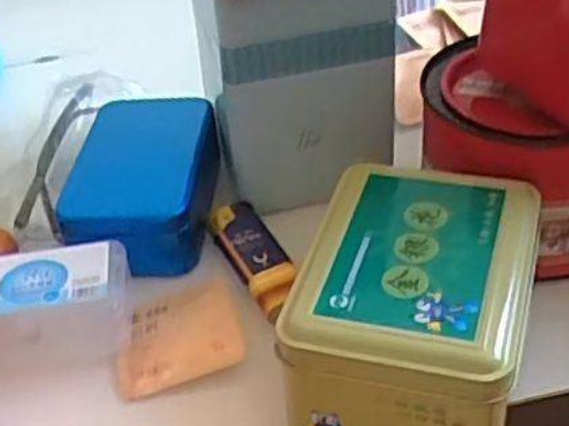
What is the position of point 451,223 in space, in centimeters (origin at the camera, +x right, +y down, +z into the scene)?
(6.3, 0.4, 32.4)

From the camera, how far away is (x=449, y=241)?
31.8 cm

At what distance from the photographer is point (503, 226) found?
322mm

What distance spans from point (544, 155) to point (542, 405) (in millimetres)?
100

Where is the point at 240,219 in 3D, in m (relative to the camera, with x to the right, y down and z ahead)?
(-0.022, 0.004, 0.416)

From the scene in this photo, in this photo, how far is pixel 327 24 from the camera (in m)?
0.38

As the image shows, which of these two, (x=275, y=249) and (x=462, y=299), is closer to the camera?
(x=462, y=299)

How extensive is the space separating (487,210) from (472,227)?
0.040 ft

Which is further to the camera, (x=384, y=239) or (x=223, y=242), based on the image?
(x=223, y=242)

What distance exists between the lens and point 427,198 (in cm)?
33.8

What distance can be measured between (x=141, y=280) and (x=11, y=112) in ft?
0.79

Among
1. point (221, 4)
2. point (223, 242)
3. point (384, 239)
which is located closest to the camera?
point (384, 239)

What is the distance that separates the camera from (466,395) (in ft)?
0.90

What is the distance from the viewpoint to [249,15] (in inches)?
14.50

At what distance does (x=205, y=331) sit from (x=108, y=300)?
0.143 feet

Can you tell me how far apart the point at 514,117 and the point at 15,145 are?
35.8 centimetres

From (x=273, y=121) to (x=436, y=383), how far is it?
189 mm

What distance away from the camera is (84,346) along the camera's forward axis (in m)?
0.36

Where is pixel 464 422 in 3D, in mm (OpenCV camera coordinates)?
(60, 70, 283)

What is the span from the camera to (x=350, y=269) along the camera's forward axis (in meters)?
0.31

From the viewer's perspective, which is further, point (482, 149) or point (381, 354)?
point (482, 149)

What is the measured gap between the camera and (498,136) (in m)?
0.35

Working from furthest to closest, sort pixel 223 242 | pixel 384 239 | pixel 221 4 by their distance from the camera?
pixel 223 242 > pixel 221 4 > pixel 384 239
